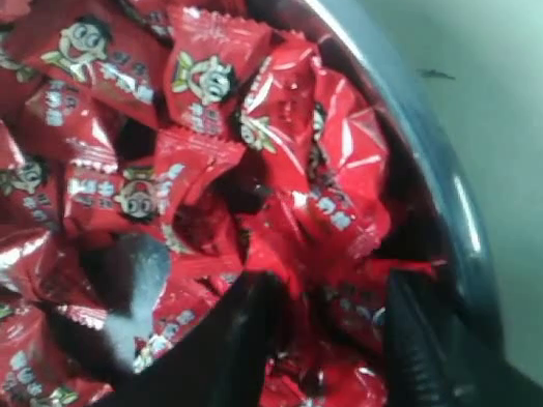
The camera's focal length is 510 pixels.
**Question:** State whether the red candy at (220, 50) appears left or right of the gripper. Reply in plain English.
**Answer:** My answer: left.

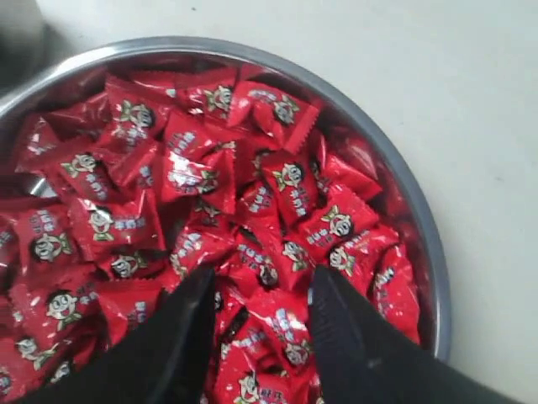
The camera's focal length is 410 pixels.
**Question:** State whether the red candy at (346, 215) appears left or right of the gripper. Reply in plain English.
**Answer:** My answer: right.

